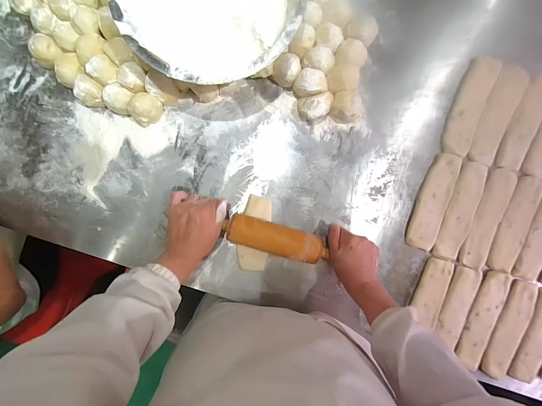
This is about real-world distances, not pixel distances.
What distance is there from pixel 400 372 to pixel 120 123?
604 millimetres

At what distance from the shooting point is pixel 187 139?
0.522 m

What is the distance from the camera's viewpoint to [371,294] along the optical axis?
447 millimetres

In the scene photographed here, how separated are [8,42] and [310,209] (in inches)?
25.30

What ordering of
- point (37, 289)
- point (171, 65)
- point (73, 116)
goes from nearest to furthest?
1. point (171, 65)
2. point (73, 116)
3. point (37, 289)

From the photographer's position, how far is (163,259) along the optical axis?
453 millimetres

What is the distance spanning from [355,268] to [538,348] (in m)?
0.433

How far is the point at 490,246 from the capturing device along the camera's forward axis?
534mm

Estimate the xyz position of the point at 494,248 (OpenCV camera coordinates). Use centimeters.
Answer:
(43.5, 9.0, 53.5)

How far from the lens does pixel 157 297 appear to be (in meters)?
0.378

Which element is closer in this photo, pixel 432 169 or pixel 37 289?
pixel 432 169

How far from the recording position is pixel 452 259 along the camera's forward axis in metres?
0.535

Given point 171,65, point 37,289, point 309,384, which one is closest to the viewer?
point 309,384

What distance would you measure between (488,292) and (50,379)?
2.253 ft

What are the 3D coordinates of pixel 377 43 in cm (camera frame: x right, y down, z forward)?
(20.2, -30.2, 52.1)

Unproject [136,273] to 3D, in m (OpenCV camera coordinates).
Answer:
(-0.187, 0.098, 0.382)

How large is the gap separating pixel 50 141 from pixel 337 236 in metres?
0.562

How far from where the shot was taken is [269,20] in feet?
1.460

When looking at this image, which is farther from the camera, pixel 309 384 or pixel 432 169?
pixel 432 169

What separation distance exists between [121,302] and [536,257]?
2.372 feet

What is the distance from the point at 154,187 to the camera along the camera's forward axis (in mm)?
524

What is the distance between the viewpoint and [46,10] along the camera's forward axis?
468mm
